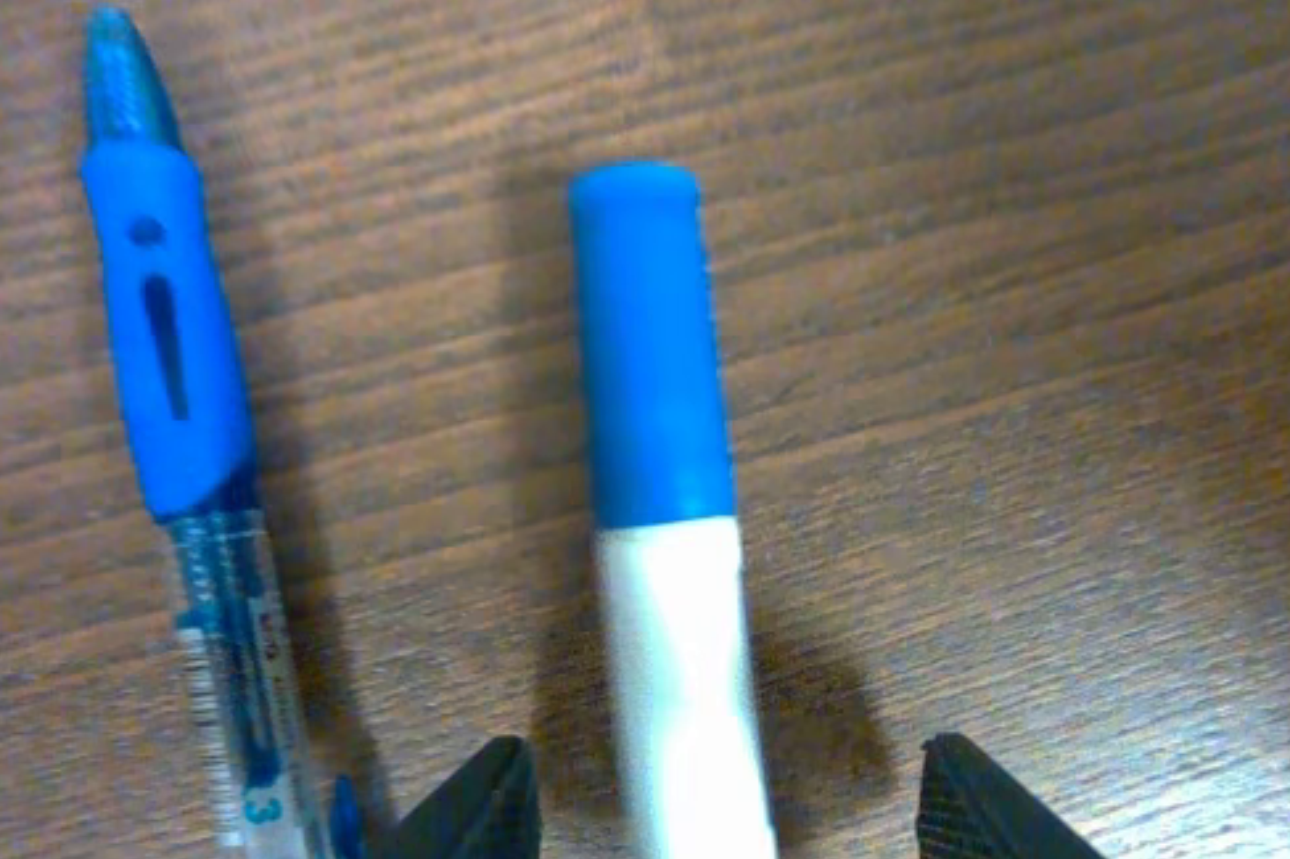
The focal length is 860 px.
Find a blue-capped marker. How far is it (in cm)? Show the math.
Location: (670, 551)
Edge pixels: (599, 566), (738, 550)
Span in the image = sqrt((738 - 599)^2 + (566 - 550)^2) = 140 px
Actual span ≈ 1.5 cm
Depth = focal length * actual span / span in the image = 860 * 1.5 / 140 = 9.2 cm
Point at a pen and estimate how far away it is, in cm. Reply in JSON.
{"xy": [170, 326], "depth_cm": 9.0}
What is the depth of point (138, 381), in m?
0.090
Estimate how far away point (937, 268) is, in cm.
10.5
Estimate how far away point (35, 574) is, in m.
0.101
